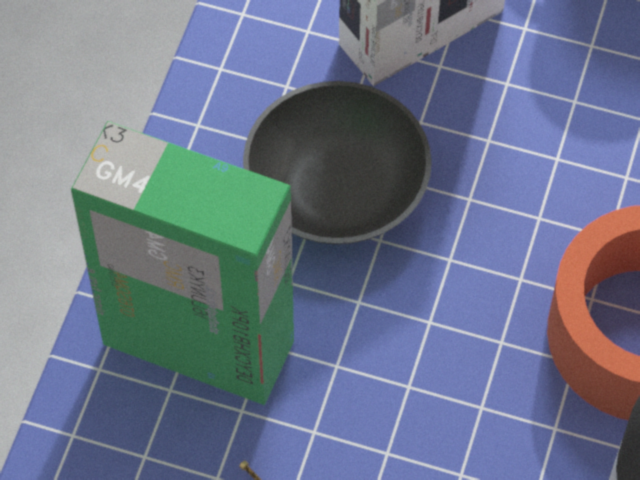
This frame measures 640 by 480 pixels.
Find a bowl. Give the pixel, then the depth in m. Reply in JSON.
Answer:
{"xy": [342, 159], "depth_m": 1.169}

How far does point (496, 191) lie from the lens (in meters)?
1.164

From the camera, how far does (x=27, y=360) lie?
2.029 m

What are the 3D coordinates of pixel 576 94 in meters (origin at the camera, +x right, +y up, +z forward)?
(0.146, 0.083, 1.194)

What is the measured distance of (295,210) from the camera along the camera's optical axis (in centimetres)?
115.2

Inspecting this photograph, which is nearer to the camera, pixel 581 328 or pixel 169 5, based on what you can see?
pixel 581 328

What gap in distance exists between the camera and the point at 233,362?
3.507ft

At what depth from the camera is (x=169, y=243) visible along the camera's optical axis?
979 millimetres

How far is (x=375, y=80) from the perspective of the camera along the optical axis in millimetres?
1192

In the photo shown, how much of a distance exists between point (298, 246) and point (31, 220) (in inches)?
39.19

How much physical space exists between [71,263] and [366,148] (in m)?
0.951

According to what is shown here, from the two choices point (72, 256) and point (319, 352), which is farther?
point (72, 256)

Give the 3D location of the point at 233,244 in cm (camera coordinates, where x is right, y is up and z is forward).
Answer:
(-4.0, -0.2, 95.7)

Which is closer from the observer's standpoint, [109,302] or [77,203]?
[77,203]

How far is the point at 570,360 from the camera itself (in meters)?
1.086

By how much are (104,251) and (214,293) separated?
5.8 cm

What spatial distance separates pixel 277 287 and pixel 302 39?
233 mm

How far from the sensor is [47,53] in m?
2.198
